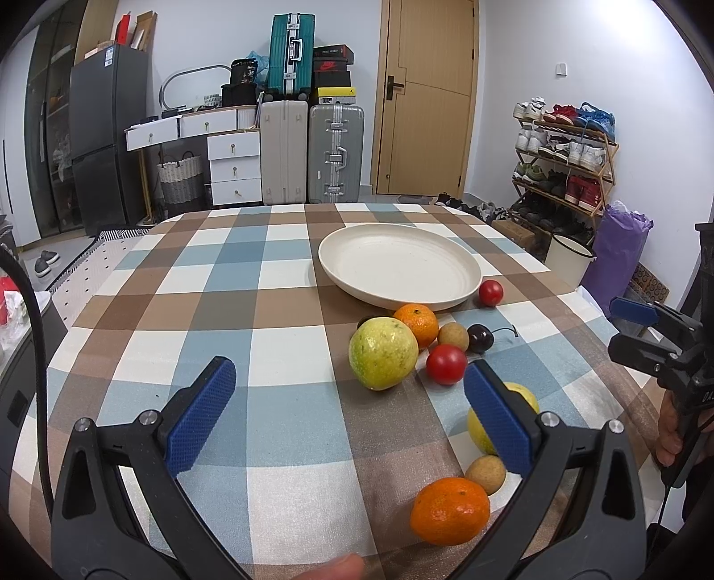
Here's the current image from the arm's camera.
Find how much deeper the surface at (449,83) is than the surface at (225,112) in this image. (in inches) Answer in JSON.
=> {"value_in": 18.4}
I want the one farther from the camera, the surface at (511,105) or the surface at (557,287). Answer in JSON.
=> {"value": "surface at (511,105)"}
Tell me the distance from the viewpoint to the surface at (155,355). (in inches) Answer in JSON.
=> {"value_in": 7.5}
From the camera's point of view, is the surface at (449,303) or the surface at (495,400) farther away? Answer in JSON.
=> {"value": "surface at (449,303)"}
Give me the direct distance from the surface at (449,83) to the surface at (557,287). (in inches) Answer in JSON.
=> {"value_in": 89.5}
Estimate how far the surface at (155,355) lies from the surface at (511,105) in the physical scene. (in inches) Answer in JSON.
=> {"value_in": 94.5}
